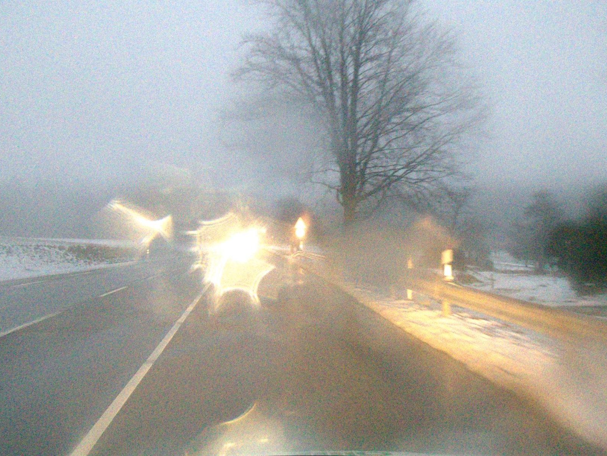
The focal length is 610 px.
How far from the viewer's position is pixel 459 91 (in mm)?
26112

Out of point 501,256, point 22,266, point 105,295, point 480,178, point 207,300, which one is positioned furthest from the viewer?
point 22,266

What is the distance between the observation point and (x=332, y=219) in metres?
45.8

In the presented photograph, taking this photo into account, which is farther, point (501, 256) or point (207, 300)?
point (207, 300)

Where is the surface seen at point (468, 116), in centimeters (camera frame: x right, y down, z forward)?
(697, -450, 2578)

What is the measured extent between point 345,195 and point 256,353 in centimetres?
2042

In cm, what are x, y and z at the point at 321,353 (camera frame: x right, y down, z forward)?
(23, 158, 808)

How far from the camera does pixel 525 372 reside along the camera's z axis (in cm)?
656

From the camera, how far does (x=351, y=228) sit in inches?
1139

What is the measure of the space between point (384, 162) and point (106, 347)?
71.4ft

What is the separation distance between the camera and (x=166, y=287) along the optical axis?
59.9 ft

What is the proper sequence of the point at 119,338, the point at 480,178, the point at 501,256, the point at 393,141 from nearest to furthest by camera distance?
the point at 119,338 → the point at 501,256 → the point at 480,178 → the point at 393,141

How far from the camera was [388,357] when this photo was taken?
7.88 m

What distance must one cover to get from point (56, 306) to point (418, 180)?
16.0 metres

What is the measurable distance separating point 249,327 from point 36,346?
329 cm

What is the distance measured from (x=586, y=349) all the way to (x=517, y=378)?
73cm

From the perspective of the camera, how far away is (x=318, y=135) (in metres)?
27.9

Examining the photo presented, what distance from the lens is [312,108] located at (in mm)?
24329

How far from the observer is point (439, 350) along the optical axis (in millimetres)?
8405

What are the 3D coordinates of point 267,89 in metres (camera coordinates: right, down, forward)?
(-1.53, -5.54, 25.77)

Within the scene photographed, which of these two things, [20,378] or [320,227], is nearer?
[20,378]

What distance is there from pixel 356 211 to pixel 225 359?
21120mm

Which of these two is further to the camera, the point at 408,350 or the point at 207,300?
the point at 207,300
